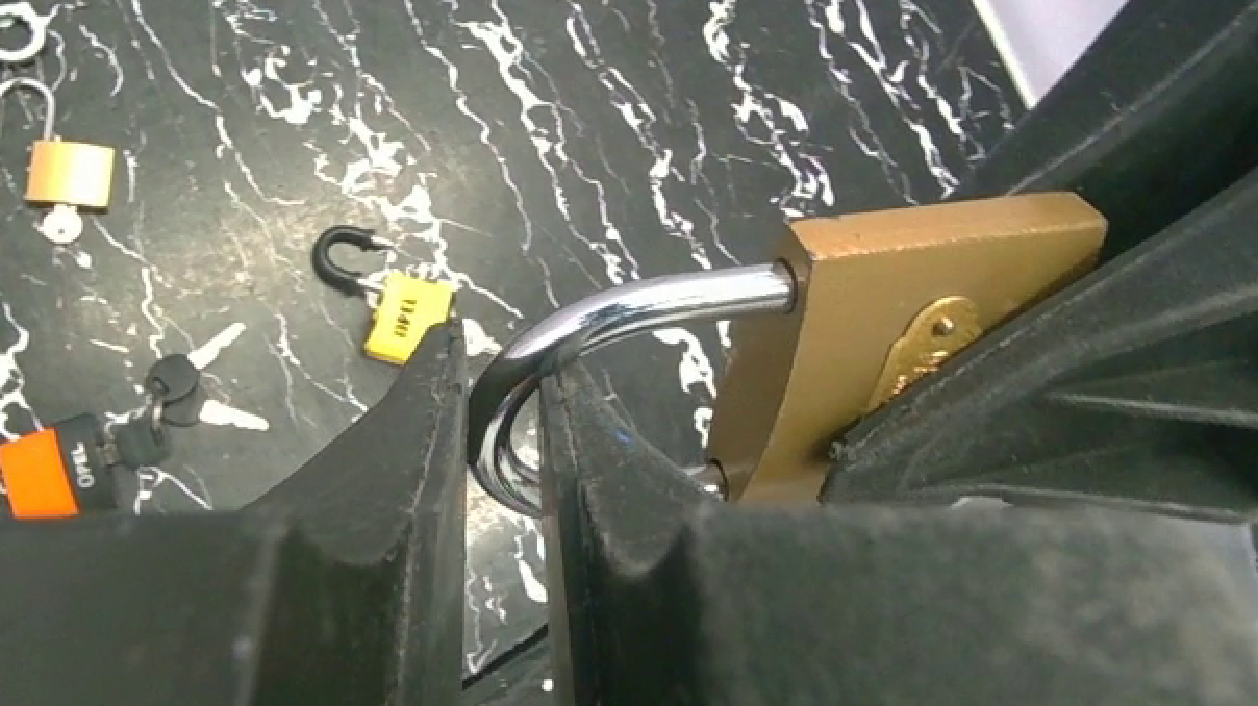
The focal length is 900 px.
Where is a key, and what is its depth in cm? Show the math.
Position in the image: (169, 384)
Edges: (168, 357), (178, 425)
Apparent size = √((178 − 168)² + (425 − 357)²) = 69 px
Physical size ≈ 3.4 cm
Distance = focal length × physical size / apparent size = 900 × 3.4 / 69 = 44.3 cm
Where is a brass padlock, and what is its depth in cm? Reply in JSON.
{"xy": [71, 165], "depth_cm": 43.9}
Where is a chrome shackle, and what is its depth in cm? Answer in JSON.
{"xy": [698, 296], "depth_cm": 12.7}
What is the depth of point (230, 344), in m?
0.46
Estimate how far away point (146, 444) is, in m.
0.42
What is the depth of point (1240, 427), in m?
0.15
